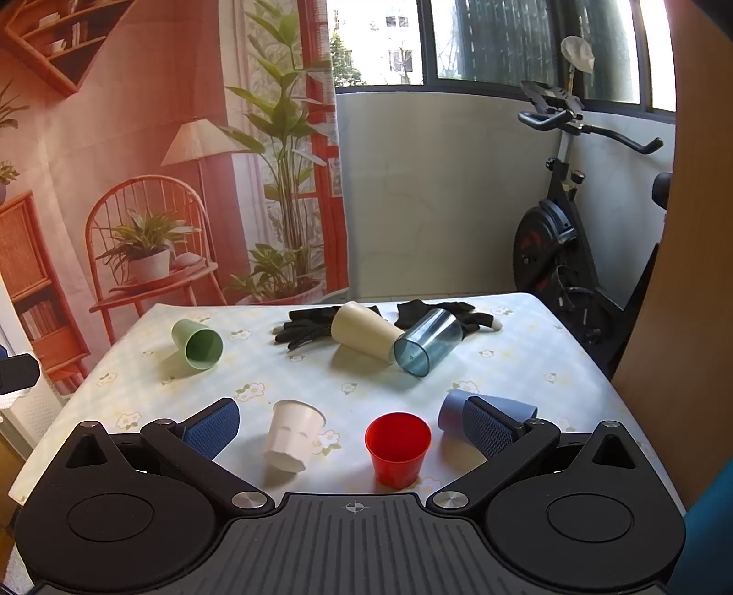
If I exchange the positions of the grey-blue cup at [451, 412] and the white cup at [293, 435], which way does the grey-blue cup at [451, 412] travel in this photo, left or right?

left

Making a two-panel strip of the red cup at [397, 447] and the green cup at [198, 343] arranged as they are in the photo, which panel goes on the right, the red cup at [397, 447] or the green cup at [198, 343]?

the red cup

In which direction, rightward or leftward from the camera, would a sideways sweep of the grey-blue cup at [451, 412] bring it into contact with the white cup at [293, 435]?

leftward

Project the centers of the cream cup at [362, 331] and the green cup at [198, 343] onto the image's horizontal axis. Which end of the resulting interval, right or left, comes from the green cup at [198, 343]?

left

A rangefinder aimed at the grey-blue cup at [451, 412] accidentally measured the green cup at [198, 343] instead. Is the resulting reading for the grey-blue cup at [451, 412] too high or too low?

too high

